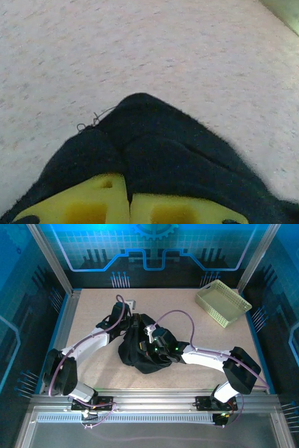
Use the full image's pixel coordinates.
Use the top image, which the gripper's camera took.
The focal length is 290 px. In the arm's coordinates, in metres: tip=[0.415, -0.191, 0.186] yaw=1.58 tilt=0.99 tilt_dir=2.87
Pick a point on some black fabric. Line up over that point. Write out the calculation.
Black fabric: at (163, 142)
Spot straight below the gripper: (50, 207)
Offset right in the image ≈ 0.006 m
Offset up in the image ≈ 0.013 m
Image right, in the arm's axes = (cos(yaw), sin(yaw)) = (cos(1.58), sin(1.58)) = (-0.009, 1.000)
Image up, in the arm's axes = (-sin(yaw), cos(yaw)) = (-1.000, -0.009)
Move = offset right × image right + offset up × image up = 0.006 × (-0.009, 1.000) + 0.013 × (-1.000, -0.009) = (-0.013, 0.006) m
Goal = tip + move = (0.415, -0.191) + (-0.013, 0.006) = (0.402, -0.185) m
Distance to move = √((-0.013)² + 0.006²) = 0.014 m
Lined up to begin with (within 0.02 m)? 0.014 < 0.02, so yes
